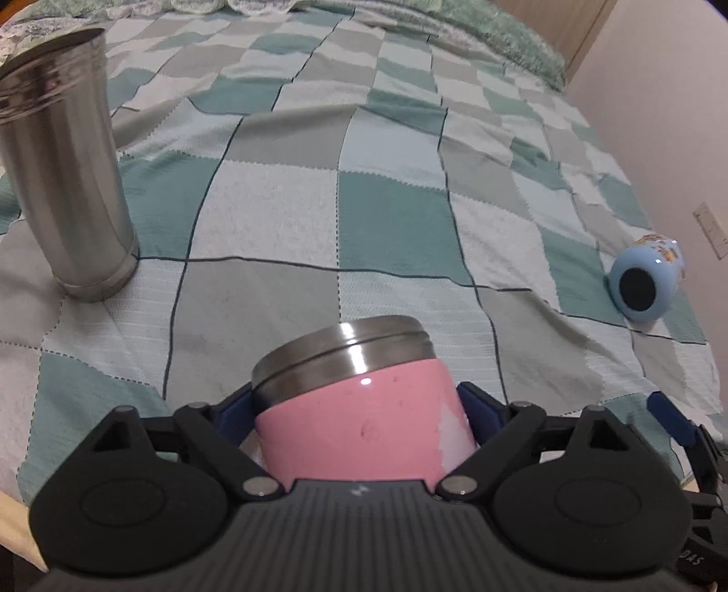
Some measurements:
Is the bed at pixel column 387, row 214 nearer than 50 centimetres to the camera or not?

Yes

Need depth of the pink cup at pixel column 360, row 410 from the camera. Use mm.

98 millimetres

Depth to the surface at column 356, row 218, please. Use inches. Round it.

10 inches

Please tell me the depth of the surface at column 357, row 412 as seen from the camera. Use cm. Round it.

10 centimetres

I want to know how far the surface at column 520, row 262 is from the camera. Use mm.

273 millimetres

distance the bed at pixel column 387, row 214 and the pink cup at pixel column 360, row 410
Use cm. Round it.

19 centimetres

